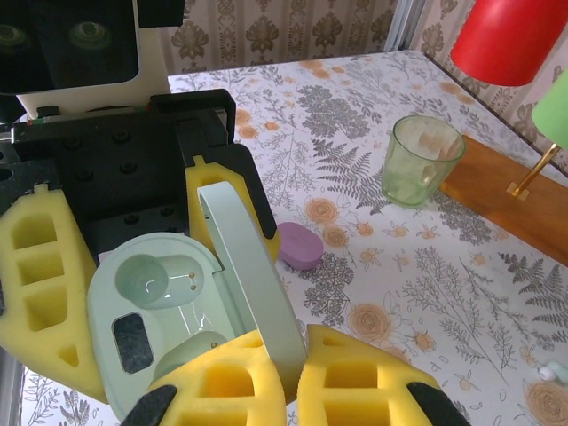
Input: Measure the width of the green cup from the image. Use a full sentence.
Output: Edge to edge, the green cup spans 8cm.
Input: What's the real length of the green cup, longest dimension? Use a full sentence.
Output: Taking its longest dimension, the green cup measures about 11cm.
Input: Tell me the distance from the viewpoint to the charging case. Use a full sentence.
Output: The distance between the camera and the charging case comes out to 10cm.
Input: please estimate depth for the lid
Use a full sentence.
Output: In camera coordinates, the lid has a depth of 7cm.
